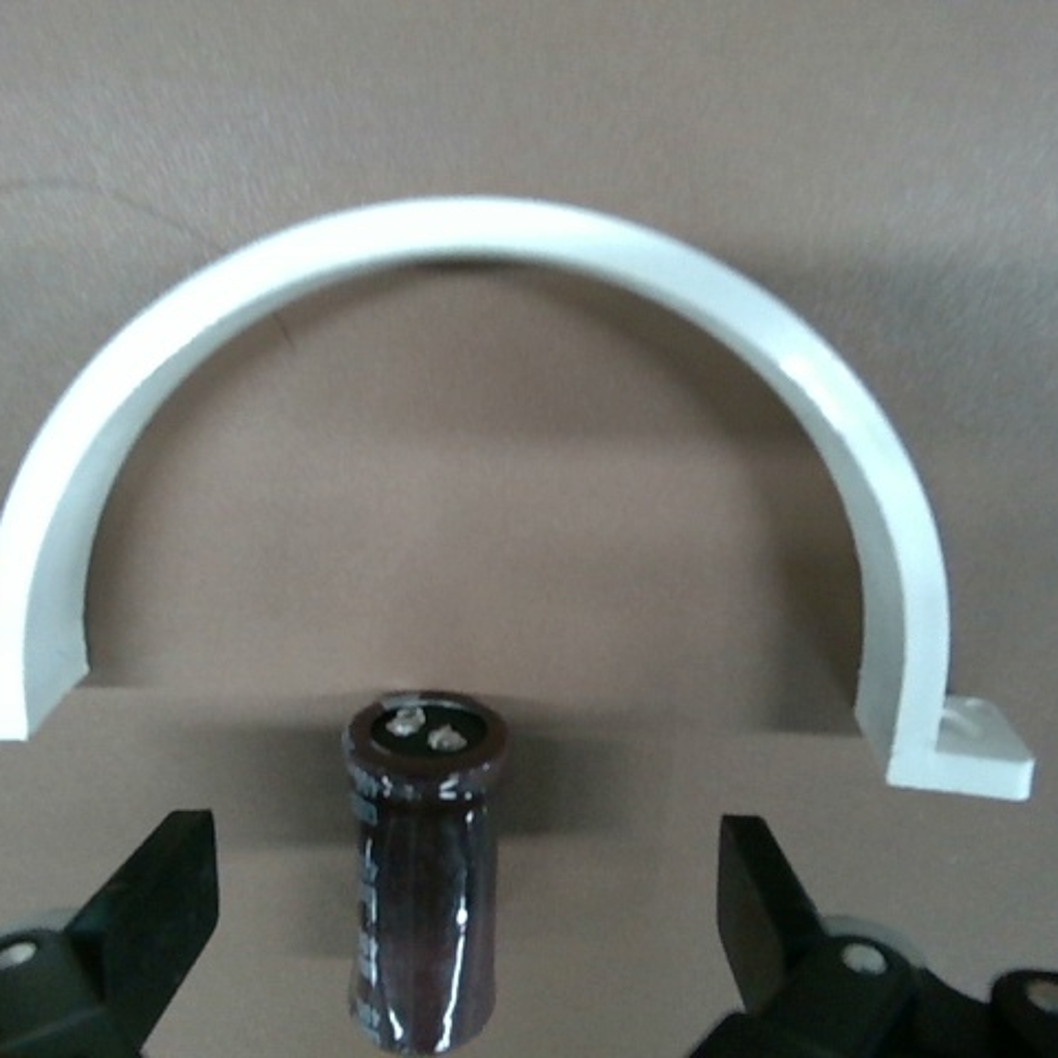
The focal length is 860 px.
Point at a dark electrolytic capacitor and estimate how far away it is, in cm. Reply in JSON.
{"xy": [422, 750], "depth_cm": 15.2}
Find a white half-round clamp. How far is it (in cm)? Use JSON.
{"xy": [933, 739], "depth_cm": 14.5}
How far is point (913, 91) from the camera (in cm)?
13.9
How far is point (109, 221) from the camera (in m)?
0.14
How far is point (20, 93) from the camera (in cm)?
13.6
